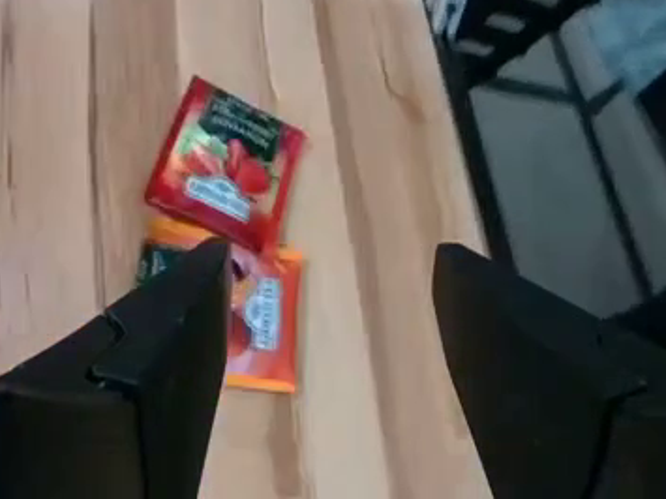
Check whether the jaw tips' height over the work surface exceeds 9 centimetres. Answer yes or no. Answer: Yes.
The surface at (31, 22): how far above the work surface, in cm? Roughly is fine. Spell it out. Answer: Zero centimetres.
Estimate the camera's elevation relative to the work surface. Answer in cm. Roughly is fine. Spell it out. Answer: Twenty-five centimetres.
